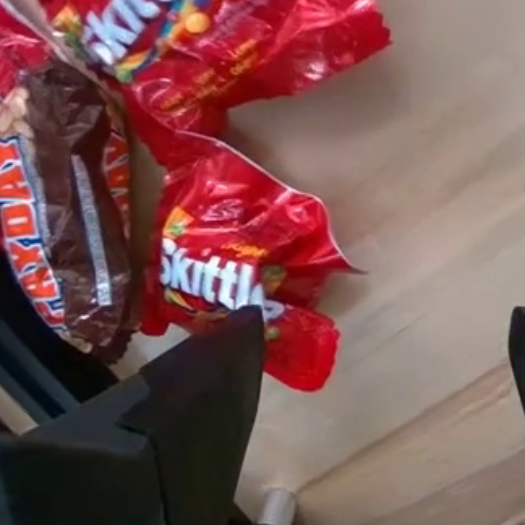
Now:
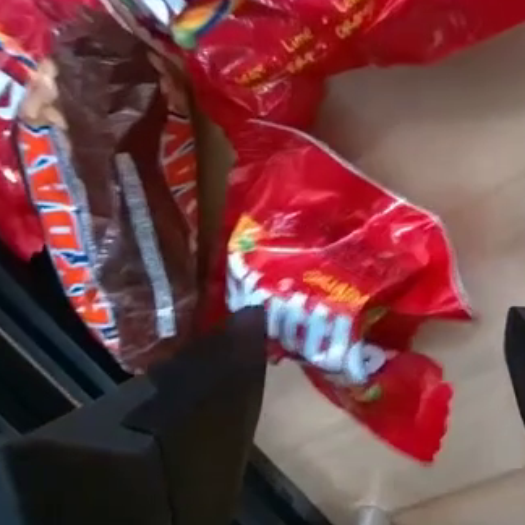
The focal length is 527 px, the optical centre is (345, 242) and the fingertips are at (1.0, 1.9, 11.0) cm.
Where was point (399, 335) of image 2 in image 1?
[293, 294]
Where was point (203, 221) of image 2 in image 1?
[133, 223]
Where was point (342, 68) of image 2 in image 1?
[237, 102]
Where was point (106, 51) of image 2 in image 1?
[67, 79]
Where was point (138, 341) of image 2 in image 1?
[80, 310]
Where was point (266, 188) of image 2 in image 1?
[193, 186]
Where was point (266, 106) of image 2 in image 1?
[183, 126]
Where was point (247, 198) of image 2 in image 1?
[177, 195]
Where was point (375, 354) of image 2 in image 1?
[276, 305]
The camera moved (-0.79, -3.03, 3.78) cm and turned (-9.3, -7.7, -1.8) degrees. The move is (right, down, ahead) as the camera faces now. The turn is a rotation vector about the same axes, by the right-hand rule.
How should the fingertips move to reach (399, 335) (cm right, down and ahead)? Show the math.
Same point in image 1: (293, 294)
Lens distortion: small
Without the rotation = (293, 294) rotated by (9.3, 7.7, 1.8) degrees = (364, 208)
Disparity in y = 208 - 335 = -127 px
Pixels from centre = 208 - 242 = -34 px
Depth = (focal length · move down - pixels from centre · move ahead) / disparity = (527 · (-3.03) - (-34) · 3.78) / (-127) = (-1596.81 - (-128.52)) / (-127) = -1468.29 / (-127) = 11.6 cm
Right of the camera = (x - centre x) · depth / focal length = (399 - 345) · 11.6 / 527 = 1.2 cm
Down from the camera = (y - centre y) · depth / focal length = (335 - 242) · 11.6 / 527 = 2.0 cm
From the fingertips = (right, down, depth) - fingertips = (1.2, 2.0, 11.6) - (1.0, 1.9, 11.0) = (0.2, 0.1, 0.6) cm
If I closed now, would that point be between the fingertips? maybe
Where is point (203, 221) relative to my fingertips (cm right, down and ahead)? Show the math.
Same point in image 1: (133, 223)
Lens distortion: small
Without the rotation = (133, 223) rotated by (9.3, 7.7, 1.8) degrees = (210, 133)
Disparity in y = 133 - 221 = -88 px
Pixels from centre = 133 - 242 = -109 px
Depth = (focal length · move down - pixels from centre · move ahead) / disparity = (527 · (-3.03) - (-109) · 3.78) / (-88) = (-1596.81 - (-412.02)) / (-88) = -1184.79 / (-88) = 13.5 cm
Right of the camera = (x - centre x) · depth / focal length = (203 - 345) · 13.5 / 527 = -3.6 cm
Down from the camera = (y - centre y) · depth / focal length = (221 - 242) · 13.5 / 527 = -0.5 cm
From the fingertips = (right, down, depth) - fingertips = (-3.6, -0.5, 13.5) - (1.0, 1.9, 11.0) = (-4.6, -2.4, 2.5) cm
If I closed now, would that point be between the fingertips? no
